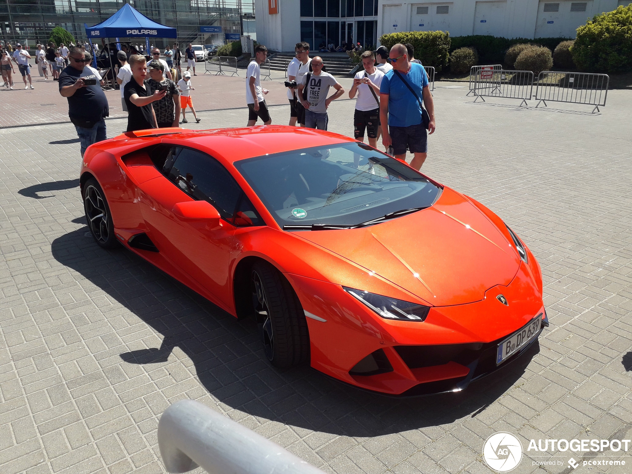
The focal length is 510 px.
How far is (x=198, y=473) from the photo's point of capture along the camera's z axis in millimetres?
2490

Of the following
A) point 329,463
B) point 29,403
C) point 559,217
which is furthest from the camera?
point 559,217

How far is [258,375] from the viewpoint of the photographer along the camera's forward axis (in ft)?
11.1

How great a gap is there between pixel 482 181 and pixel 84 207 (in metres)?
5.70

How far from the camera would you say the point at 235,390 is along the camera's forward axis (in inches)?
127

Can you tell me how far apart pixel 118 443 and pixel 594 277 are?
4154mm

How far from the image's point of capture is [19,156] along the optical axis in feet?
32.3

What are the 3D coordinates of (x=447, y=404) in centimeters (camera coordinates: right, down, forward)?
(78, 99, 305)

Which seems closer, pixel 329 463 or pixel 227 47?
pixel 329 463

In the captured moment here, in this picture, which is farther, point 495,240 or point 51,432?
point 495,240

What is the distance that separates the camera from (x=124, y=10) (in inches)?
854

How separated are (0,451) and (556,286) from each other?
4.27 metres

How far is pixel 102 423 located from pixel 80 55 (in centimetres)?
591

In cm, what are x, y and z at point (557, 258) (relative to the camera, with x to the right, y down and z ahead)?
(240, 22, 508)

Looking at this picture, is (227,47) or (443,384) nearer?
(443,384)

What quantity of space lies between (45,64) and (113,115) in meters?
17.5

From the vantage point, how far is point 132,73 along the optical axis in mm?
6824

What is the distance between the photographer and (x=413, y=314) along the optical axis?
2803 millimetres

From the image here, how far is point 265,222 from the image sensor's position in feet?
11.3

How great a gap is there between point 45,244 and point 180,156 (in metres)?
2.32

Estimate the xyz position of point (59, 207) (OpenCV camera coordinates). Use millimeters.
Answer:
(-3428, -392, 6852)

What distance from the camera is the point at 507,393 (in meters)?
3.14

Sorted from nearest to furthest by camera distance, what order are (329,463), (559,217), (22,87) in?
(329,463), (559,217), (22,87)
